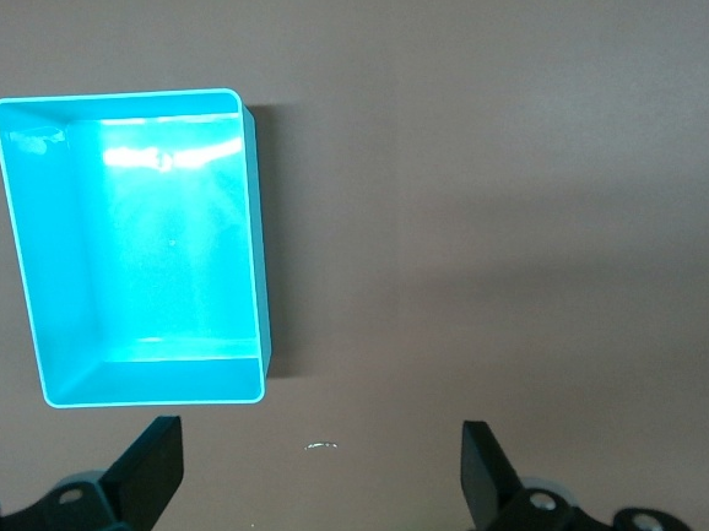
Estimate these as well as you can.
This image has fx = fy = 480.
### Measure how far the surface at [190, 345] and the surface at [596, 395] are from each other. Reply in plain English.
It comes to 529 mm.

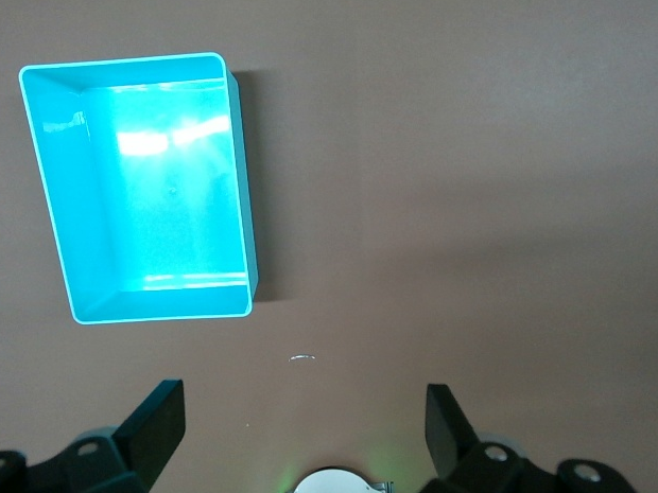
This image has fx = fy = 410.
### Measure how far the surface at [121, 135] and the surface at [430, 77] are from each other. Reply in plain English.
It comes to 442 mm.

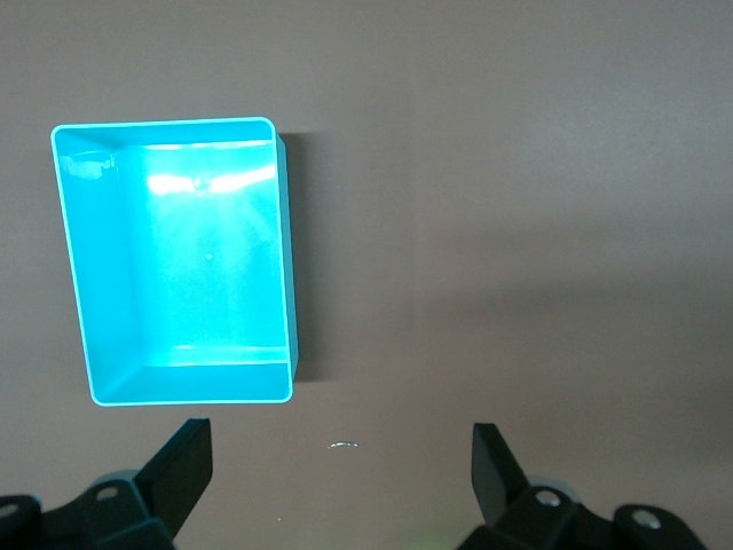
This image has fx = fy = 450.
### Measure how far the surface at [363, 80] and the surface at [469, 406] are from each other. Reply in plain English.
It comes to 460 mm.

